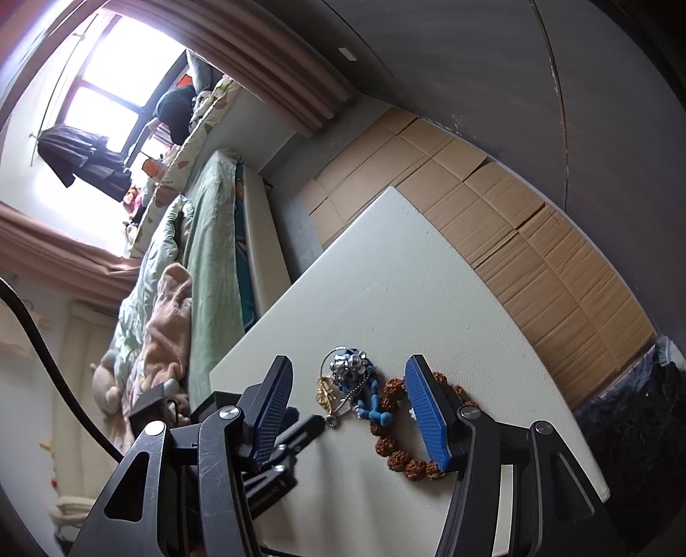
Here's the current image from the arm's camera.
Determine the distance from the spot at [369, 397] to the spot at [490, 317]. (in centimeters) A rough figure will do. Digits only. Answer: 12
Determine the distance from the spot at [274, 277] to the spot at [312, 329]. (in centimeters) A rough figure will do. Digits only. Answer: 60
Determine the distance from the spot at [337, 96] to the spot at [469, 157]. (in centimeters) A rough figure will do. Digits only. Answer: 98
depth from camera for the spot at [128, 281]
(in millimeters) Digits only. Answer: 1559
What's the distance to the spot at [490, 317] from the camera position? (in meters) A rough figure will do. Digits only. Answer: 0.17
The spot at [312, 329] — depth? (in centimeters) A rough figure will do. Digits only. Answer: 29
